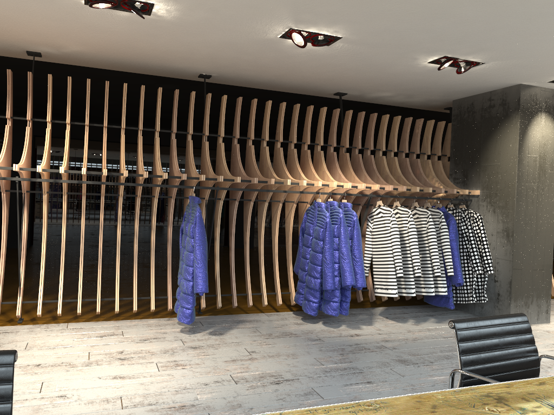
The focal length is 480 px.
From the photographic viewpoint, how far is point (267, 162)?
5671 millimetres

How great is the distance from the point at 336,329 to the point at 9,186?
3.69 m

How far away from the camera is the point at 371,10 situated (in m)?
3.55

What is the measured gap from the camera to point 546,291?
224 inches

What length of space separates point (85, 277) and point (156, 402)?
4.86 metres

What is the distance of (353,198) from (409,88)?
1.53 m

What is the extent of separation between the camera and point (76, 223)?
11.3m

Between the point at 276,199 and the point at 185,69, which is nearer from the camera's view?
the point at 185,69

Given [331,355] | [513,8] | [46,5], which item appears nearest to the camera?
[513,8]

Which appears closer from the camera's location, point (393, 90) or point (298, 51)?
point (298, 51)

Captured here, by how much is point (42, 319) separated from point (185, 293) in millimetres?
1648

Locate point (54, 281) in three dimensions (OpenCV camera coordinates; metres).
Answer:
(-3.25, 1.21, 7.00)

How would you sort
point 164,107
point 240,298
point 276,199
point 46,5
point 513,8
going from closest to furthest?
point 513,8 → point 46,5 → point 276,199 → point 240,298 → point 164,107

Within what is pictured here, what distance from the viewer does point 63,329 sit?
15.2 feet

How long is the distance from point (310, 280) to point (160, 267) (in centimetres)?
431

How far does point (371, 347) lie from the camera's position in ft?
14.7

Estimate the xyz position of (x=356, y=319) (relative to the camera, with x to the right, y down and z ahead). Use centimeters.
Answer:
(91, 138, 551)

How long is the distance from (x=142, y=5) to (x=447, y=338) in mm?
4211

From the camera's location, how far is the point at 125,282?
7.15m

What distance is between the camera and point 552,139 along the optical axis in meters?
5.66

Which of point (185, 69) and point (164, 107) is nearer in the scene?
point (185, 69)

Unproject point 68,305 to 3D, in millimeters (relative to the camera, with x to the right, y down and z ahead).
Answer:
(-2447, 1249, 5627)

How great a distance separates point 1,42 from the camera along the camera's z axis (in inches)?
186
